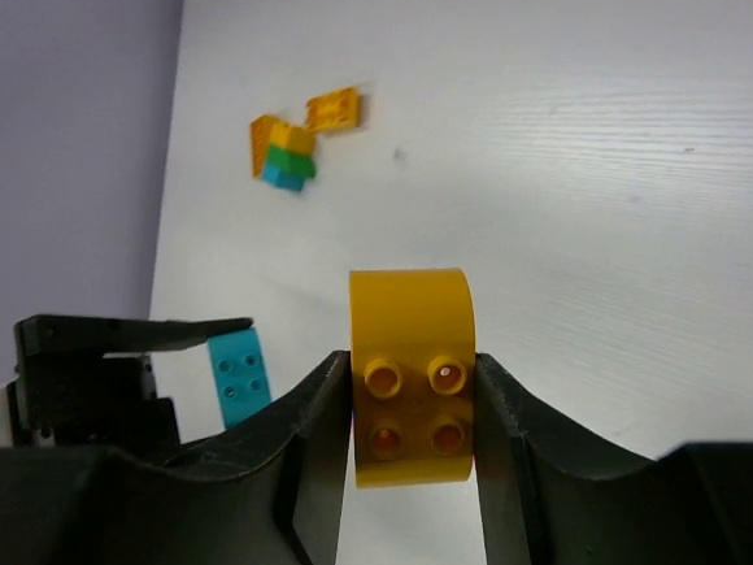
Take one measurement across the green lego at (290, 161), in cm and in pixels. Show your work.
Physical size ≈ 4.9 cm
Opposite edges: (267, 154), (314, 170)
Size in the image = sqrt((314 - 267)^2 + (170 - 154)^2) = 50 px
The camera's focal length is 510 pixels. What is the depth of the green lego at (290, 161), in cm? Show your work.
Distance from the camera = focal length * physical size / size in the image = 510 * 4.9 / 50 = 50.0 cm
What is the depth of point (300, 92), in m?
0.531
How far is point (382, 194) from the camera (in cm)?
44.7
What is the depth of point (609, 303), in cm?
31.3
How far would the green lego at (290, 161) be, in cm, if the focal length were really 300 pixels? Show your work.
Distance from the camera = focal length * physical size / size in the image = 300 * 4.9 / 50 = 29.4 cm
